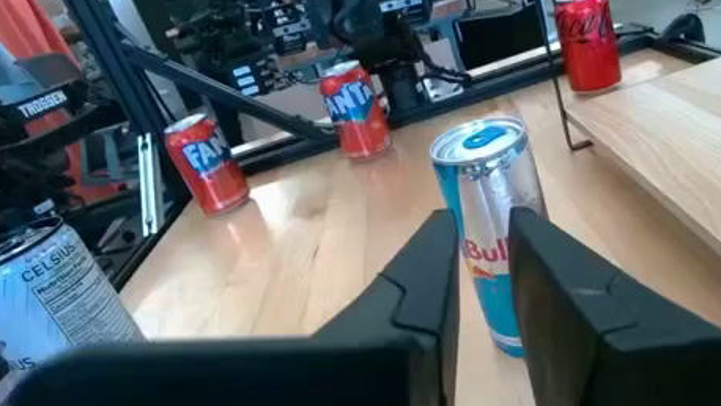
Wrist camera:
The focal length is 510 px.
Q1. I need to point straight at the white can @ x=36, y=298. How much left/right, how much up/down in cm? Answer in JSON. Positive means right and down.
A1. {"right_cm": -21.2, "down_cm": 10.4}

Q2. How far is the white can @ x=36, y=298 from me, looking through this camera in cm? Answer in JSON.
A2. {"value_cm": 25.8}

